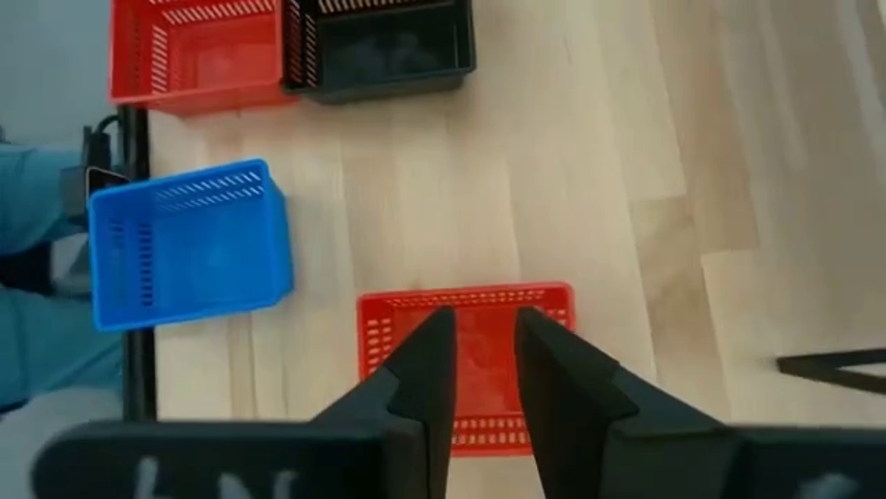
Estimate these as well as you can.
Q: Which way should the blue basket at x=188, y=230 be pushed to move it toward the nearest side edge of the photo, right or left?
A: left
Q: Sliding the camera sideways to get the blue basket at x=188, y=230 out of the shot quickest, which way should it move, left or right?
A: right
